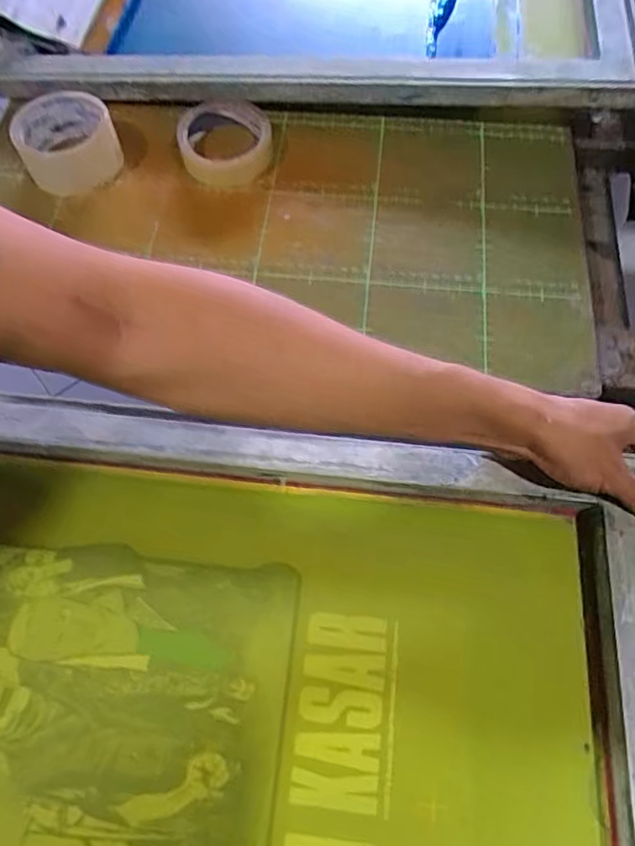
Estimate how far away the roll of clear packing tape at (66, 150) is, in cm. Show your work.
Edges: (43, 95), (91, 192)
True size ≈ 10.5 cm
Size in the image = √((91 - 43)² + (192 - 95)²) = 108 px
Focal length ≈ 590 px
Distance = focal length · true size / size in the image = 590 · 10.5 / 108 = 57.4 cm
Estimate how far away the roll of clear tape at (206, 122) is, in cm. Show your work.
Edges: (177, 145), (272, 145)
True size ≈ 9.3 cm
Size in the image = 272 - 177 = 95 px
Distance = focal length · true size / size in the image = 590 · 9.3 / 95 = 57.8 cm
